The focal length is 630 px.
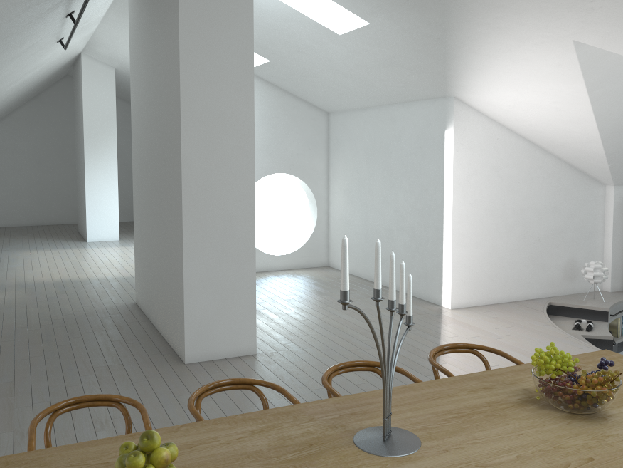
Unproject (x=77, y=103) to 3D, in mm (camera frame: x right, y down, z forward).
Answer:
(-5497, -3060, 14550)

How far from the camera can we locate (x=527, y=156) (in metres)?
8.19

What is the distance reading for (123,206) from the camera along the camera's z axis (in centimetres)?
1809

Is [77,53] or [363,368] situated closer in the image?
[363,368]

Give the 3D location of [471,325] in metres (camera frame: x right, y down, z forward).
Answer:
(1.80, 1.02, 7.21)

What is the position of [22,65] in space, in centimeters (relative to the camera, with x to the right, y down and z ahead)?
(-422, -246, 897)

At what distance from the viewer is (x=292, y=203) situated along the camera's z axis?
18.0 metres

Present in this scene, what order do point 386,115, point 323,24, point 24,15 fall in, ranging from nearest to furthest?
1. point 24,15
2. point 323,24
3. point 386,115

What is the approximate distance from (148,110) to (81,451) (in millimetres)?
5075

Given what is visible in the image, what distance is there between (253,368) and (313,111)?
5.78 meters

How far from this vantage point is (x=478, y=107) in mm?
7691

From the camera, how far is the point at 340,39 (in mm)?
7146

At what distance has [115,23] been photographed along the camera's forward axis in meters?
10.0

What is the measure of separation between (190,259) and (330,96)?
4691 millimetres

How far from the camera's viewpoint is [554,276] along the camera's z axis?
862 centimetres

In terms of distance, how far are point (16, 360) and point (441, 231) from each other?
5031 mm

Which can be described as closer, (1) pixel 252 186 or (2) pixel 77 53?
(1) pixel 252 186

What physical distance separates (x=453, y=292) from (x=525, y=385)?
483 centimetres

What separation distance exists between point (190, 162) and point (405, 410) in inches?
138

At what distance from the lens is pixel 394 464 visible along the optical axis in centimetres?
235

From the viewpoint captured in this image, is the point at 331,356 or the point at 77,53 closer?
the point at 331,356

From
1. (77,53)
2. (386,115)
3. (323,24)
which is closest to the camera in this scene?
(323,24)

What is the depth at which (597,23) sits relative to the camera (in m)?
4.88
